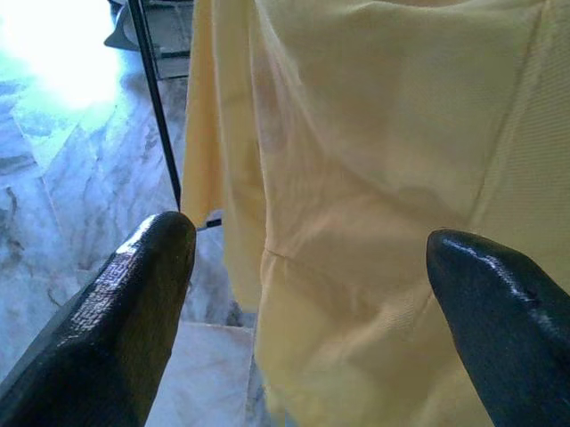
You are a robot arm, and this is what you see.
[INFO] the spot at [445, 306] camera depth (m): 0.090
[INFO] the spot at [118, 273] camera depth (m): 0.067
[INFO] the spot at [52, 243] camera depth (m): 0.861
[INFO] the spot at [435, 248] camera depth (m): 0.094
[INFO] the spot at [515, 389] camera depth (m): 0.064
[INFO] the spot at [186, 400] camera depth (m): 0.687
